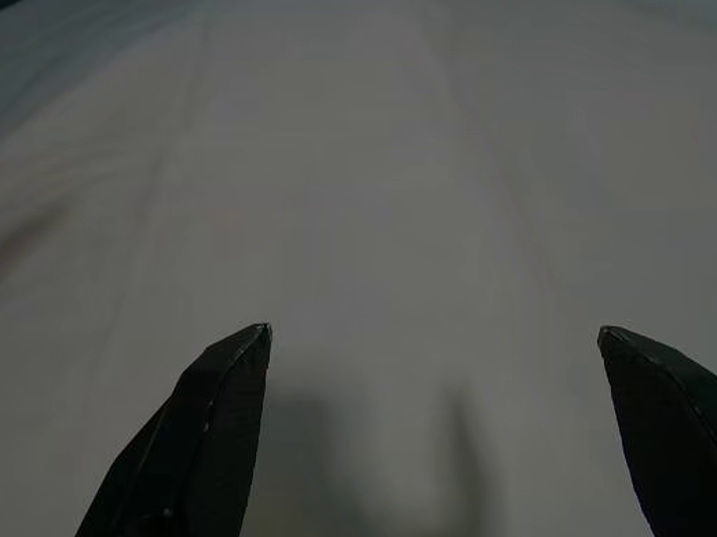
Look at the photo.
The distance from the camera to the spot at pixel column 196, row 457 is 0.074 m.
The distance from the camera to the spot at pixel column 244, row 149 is 0.338 m.
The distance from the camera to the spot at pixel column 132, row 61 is 0.402 m.
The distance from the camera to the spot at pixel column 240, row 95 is 0.371 m.
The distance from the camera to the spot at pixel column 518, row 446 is 0.240 m.
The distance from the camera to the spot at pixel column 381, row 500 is 0.222 m.
